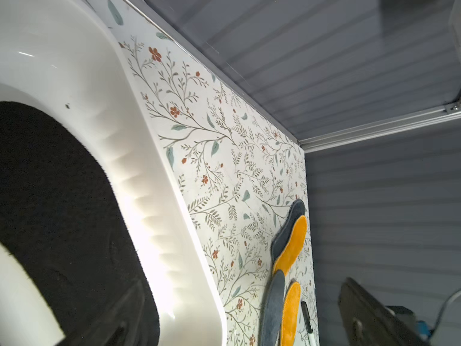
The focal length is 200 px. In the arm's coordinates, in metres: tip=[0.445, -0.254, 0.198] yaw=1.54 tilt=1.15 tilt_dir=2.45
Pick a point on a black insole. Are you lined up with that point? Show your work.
Black insole: at (42, 200)
Going straight down, the gripper lands at: (104, 271)
Gap right in the image ≈ -0.052 m
Gap up in the image ≈ 0.049 m
Image right, in the arm's axes = (cos(yaw), sin(yaw)) = (cos(1.54), sin(1.54)) = (0.031, 1.000)
Image up, in the arm's axes = (-sin(yaw), cos(yaw)) = (-1.000, 0.031)
Move = gap right × image right + gap up × image up = -0.052 × (0.031, 1.000) + 0.049 × (-1.000, 0.031) = (-0.051, -0.050) m
Target = tip + move = (0.445, -0.254) + (-0.051, -0.050) = (0.394, -0.304) m
Distance to move = √((-0.051)² + (-0.050)²) = 0.071 m
Lined up (within 0.02 m)? 0.071 ≥ 0.02, so no
